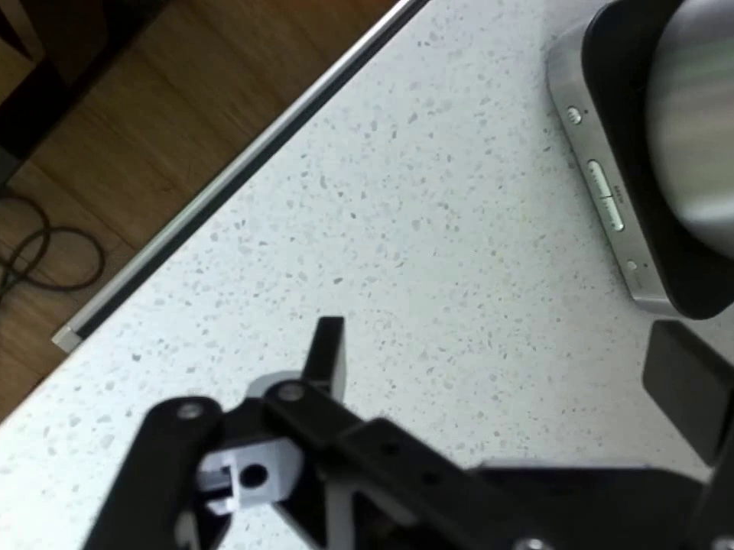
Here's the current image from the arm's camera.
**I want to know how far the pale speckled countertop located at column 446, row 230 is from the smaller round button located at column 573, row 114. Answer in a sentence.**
The distance separating the pale speckled countertop located at column 446, row 230 and the smaller round button located at column 573, row 114 is roughly 8.7 cm.

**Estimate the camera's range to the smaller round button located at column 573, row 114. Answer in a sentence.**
The distance from the camera to the smaller round button located at column 573, row 114 comes out to 28.0 cm.

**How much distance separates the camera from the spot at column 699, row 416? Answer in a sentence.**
The spot at column 699, row 416 appears at a camera distance of 13.0 cm.

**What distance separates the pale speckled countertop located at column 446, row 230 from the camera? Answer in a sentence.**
The camera is separated from the pale speckled countertop located at column 446, row 230 by 27.9 cm.

